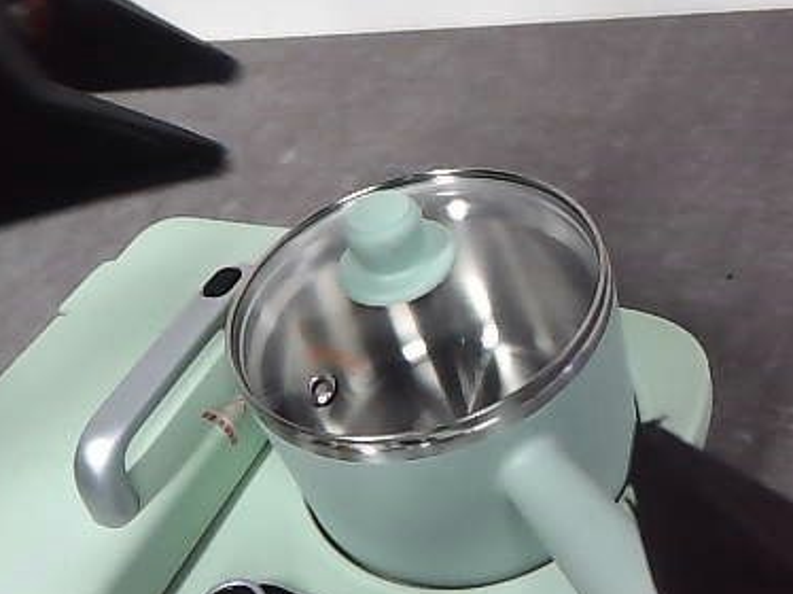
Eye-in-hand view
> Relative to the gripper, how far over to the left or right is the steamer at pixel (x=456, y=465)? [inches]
For the steamer at pixel (x=456, y=465): 2.1 in right.
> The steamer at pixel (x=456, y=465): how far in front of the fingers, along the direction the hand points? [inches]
About 7.0 in, forward only.
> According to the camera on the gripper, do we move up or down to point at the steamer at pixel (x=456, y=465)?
Down in the wrist-cam view.
